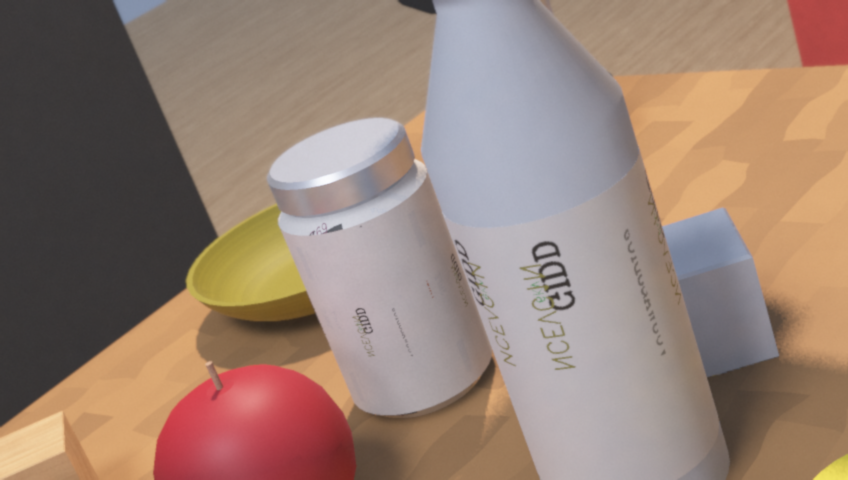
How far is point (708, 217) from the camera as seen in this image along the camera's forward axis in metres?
0.51

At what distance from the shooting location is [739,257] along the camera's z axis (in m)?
0.47

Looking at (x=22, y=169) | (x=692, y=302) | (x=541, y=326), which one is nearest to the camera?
(x=541, y=326)

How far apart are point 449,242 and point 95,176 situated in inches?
24.94

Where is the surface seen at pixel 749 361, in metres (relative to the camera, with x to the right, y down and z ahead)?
(0.117, 0.044, 0.489)

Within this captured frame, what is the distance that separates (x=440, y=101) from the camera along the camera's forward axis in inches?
15.24

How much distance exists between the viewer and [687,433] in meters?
0.42

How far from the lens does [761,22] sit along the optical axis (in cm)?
324.3

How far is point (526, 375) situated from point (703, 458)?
0.211 feet

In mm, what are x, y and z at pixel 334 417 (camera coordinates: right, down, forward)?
(-31, 61, 470)

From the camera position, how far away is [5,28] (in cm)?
103.1

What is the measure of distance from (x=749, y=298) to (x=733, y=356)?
0.02 meters

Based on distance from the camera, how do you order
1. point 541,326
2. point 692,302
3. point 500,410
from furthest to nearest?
point 500,410, point 692,302, point 541,326

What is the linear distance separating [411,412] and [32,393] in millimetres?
613

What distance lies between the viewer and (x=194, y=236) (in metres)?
1.17

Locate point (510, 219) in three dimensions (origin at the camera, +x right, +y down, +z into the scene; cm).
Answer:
(2.4, -0.6, 38.4)

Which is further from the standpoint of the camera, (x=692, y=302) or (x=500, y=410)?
(x=500, y=410)

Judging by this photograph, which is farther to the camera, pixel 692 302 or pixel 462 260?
pixel 692 302

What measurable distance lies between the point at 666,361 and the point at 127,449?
277mm

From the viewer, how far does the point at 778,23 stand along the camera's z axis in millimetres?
3200

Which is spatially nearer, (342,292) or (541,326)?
(541,326)

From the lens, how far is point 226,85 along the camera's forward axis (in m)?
4.36

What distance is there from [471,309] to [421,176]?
5.9 centimetres
